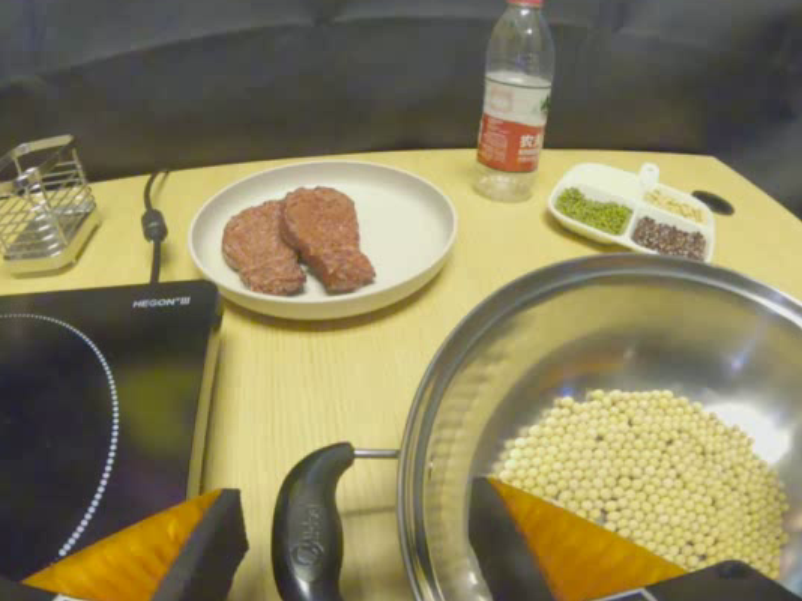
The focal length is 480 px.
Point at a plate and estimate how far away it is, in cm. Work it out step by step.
Location: (403, 209)
Edges: (188, 239), (452, 239)
Size in the image = 452 - 188 = 264 px
Actual size ≈ 21.4 cm
Distance from the camera = focal length · actual size / size in the image = 480 · 21.4 / 264 = 38.9 cm
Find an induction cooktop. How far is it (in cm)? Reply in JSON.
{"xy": [17, 431], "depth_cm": 18.3}
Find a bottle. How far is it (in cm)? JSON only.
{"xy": [517, 89], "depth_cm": 36.4}
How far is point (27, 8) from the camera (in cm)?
36.2
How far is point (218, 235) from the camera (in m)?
0.40
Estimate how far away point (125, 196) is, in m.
0.49
